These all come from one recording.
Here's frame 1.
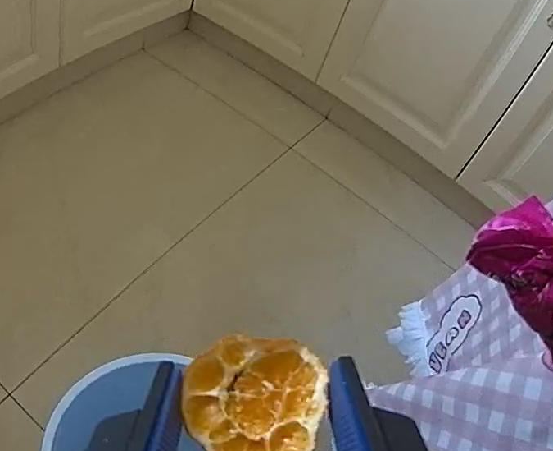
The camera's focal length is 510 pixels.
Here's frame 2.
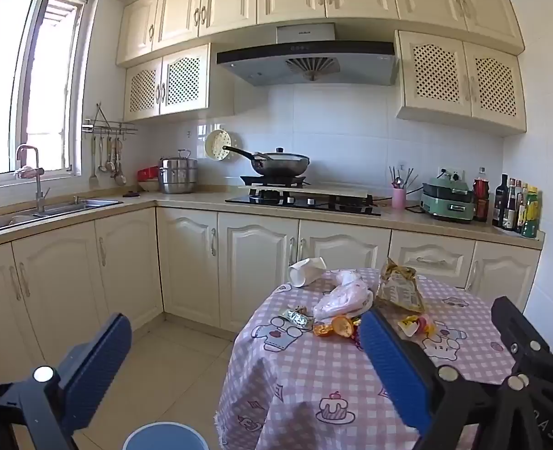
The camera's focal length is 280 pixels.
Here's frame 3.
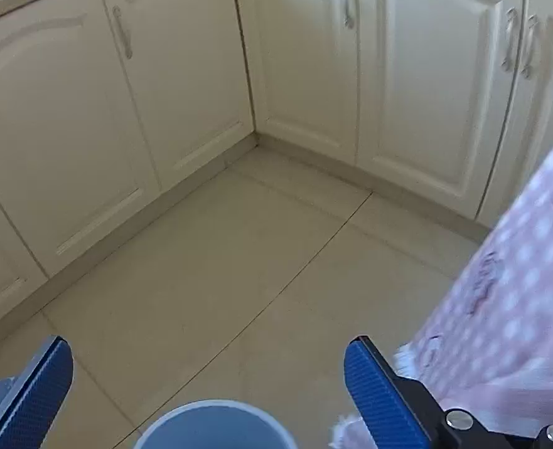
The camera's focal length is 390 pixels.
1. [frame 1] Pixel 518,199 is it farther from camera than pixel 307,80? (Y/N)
N.
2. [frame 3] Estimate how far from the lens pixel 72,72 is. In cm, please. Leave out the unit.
75.7
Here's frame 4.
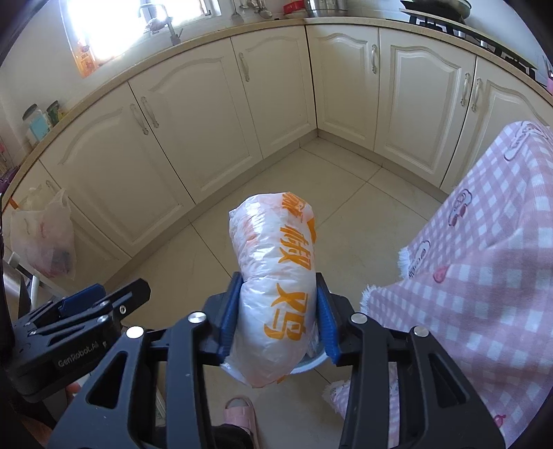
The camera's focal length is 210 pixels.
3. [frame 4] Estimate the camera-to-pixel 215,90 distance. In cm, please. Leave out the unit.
72.3
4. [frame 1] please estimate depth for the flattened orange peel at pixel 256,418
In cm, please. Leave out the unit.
11.2
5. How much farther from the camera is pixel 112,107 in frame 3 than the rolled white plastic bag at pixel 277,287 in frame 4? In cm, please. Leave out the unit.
79.7
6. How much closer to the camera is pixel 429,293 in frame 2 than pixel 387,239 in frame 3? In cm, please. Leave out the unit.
47.3
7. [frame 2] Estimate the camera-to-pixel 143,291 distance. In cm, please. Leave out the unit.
144.6
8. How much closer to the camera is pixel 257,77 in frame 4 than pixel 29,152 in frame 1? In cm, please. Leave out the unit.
16.1
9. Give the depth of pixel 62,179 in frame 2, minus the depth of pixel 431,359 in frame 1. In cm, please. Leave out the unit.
89.9
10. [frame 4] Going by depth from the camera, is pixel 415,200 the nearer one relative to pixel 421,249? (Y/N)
N.
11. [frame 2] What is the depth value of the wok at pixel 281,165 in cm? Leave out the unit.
147.0
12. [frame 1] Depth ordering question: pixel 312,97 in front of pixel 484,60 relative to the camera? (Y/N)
N.
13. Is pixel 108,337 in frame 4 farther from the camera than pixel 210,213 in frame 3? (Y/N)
N.
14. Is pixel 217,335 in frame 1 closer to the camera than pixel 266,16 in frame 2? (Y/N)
Y.
